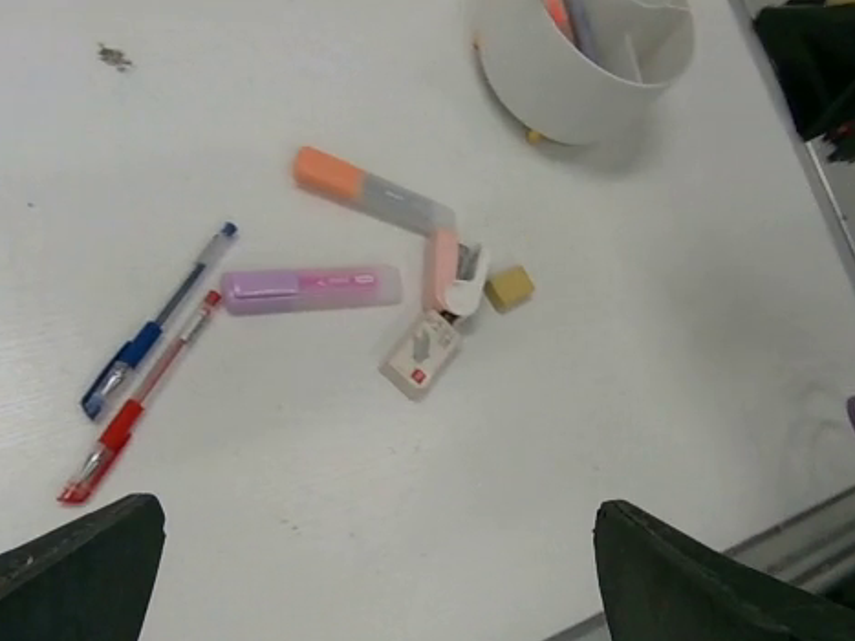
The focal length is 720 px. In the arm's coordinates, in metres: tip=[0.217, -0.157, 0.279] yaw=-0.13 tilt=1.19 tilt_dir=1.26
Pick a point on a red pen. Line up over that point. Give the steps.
Red pen: at (118, 434)
Where the gripper would land: (190, 580)
Gap right in the picture ≈ -0.045 m
Gap up in the picture ≈ 0.076 m
Picture right, in the arm's axes = (cos(yaw), sin(yaw)) = (cos(-0.13), sin(-0.13)) = (0.992, -0.130)
Picture up, in the arm's axes = (-sin(yaw), cos(yaw)) = (0.130, 0.992)
Move = gap right × picture right + gap up × picture up = -0.045 × (0.992, -0.130) + 0.076 × (0.130, 0.992) = (-0.035, 0.081) m
Target = tip + move = (0.217, -0.157) + (-0.035, 0.081) = (0.182, -0.076) m
Length of the move = √((-0.035)² + 0.081²) = 0.088 m
Lined up before the move (within 0.02 m)? 0.088 ≥ 0.02, so no
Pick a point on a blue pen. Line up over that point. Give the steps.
Blue pen: at (121, 367)
Where the gripper would land: (190, 580)
Gap right in the picture ≈ -0.047 m
Gap up in the picture ≈ 0.114 m
Picture right, in the arm's axes = (cos(yaw), sin(yaw)) = (cos(-0.13), sin(-0.13)) = (0.992, -0.130)
Picture up, in the arm's axes = (-sin(yaw), cos(yaw)) = (0.130, 0.992)
Move = gap right × picture right + gap up × picture up = -0.047 × (0.992, -0.130) + 0.114 × (0.130, 0.992) = (-0.032, 0.119) m
Target = tip + move = (0.217, -0.157) + (-0.032, 0.119) = (0.185, -0.038) m
Length of the move = √((-0.032)² + 0.119²) = 0.123 m
Lined up before the move (within 0.02 m)? 0.123 ≥ 0.02, so no
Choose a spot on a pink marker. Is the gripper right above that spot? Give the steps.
Pink marker: at (281, 290)
Where the gripper would land: (190, 580)
Gap right in the picture ≈ 0.038 m
Gap up in the picture ≈ 0.174 m
Picture right, in the arm's axes = (cos(yaw), sin(yaw)) = (cos(-0.13), sin(-0.13)) = (0.992, -0.130)
Picture up, in the arm's axes = (-sin(yaw), cos(yaw)) = (0.130, 0.992)
Move = gap right × picture right + gap up × picture up = 0.038 × (0.992, -0.130) + 0.174 × (0.130, 0.992) = (0.060, 0.168) m
Target = tip + move = (0.217, -0.157) + (0.060, 0.168) = (0.277, 0.011) m
Length of the move = √(0.060² + 0.168²) = 0.178 m
Lined up (within 0.02 m)? 0.178 ≥ 0.02, so no
